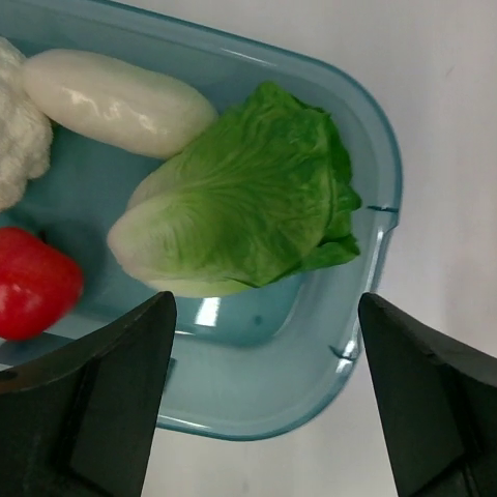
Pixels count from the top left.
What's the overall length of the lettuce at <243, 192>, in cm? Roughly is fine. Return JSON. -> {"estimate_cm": 16}
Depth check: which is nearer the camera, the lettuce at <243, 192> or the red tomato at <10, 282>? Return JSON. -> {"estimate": "lettuce"}
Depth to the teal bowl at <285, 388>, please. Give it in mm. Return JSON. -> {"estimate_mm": 292}
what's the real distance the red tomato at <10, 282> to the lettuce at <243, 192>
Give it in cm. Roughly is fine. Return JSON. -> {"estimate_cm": 17}
